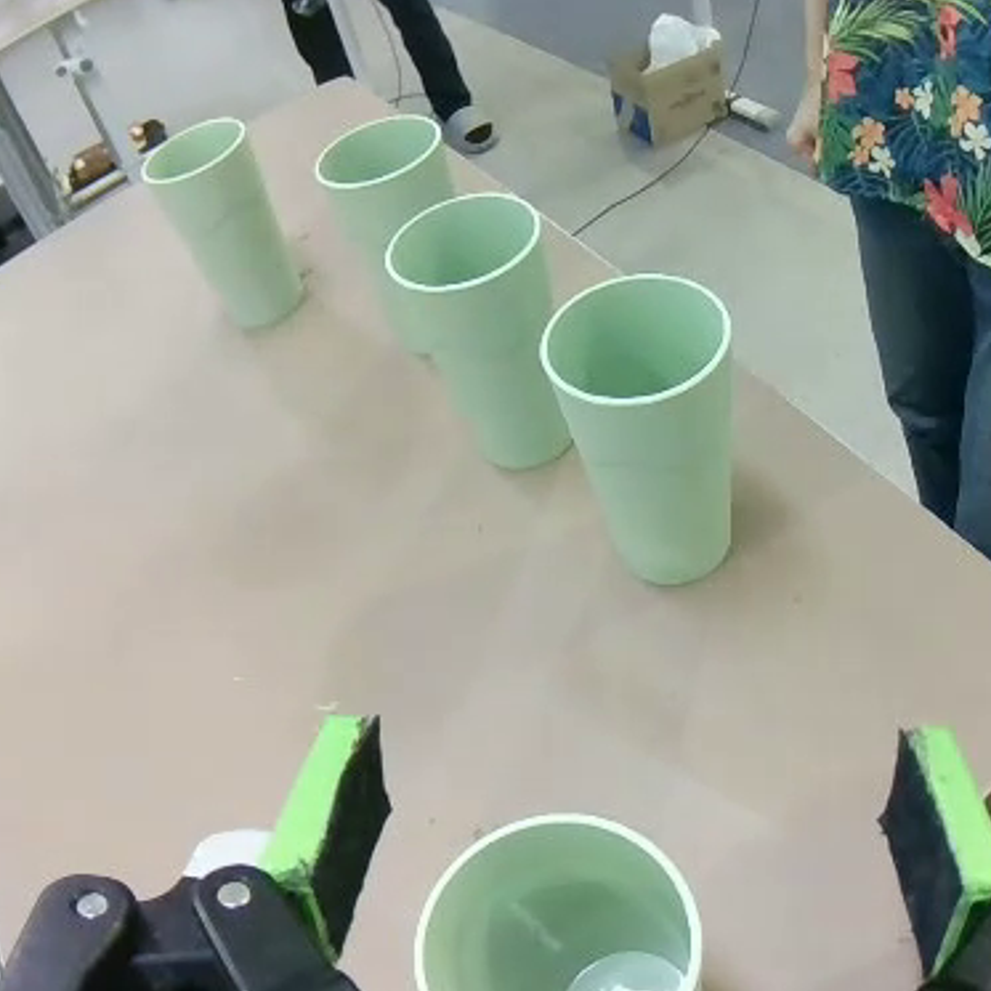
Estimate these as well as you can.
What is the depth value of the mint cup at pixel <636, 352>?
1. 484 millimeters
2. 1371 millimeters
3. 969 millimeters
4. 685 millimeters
1
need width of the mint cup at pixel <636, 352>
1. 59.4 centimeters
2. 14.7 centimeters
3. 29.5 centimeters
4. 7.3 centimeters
4
